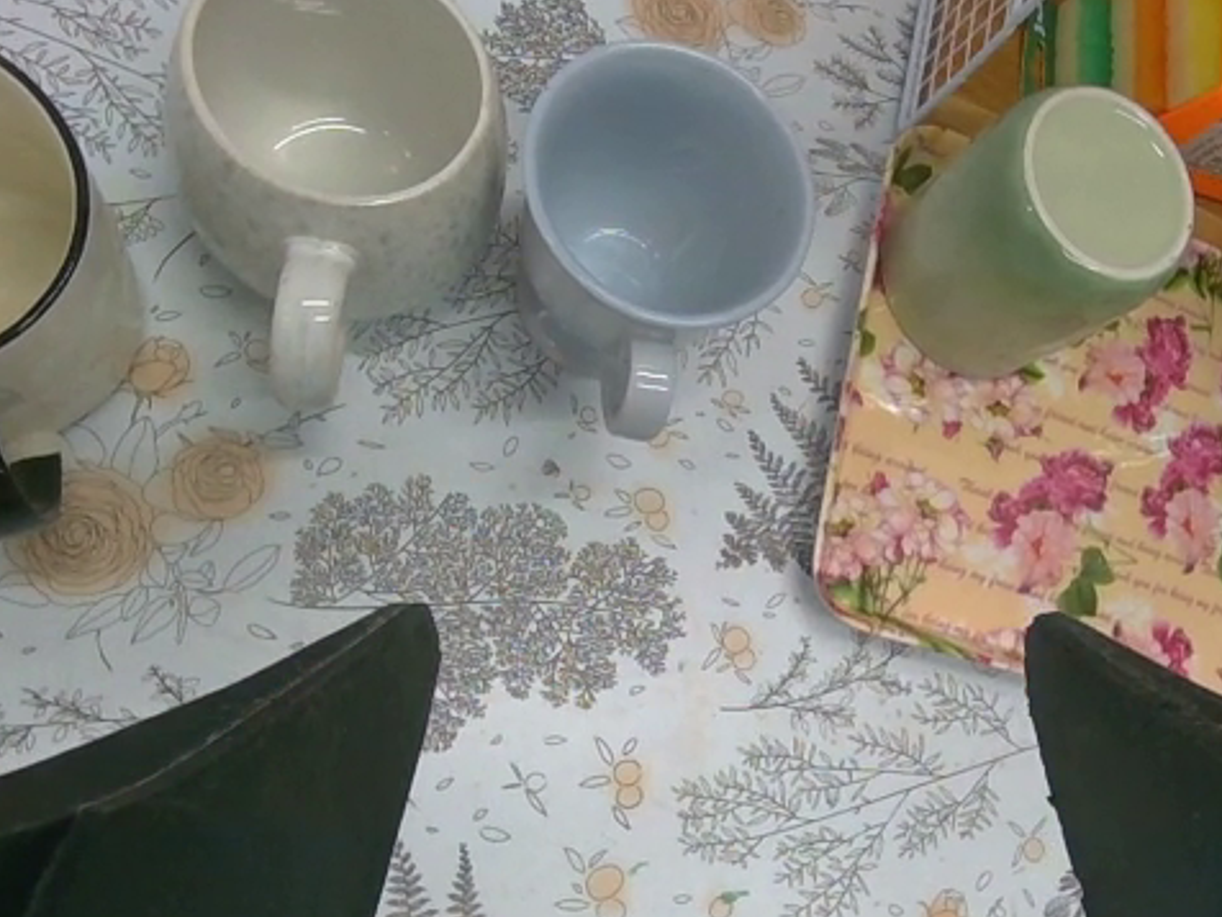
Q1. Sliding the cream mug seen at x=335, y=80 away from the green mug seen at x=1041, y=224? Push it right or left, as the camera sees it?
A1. left

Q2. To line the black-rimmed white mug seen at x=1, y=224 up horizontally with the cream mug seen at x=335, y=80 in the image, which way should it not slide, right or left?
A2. left

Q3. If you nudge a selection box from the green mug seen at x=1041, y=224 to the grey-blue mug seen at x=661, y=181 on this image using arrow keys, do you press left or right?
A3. left

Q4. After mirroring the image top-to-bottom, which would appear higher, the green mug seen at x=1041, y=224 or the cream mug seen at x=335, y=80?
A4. the green mug

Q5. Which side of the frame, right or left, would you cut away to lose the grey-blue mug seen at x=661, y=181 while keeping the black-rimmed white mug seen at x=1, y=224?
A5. right

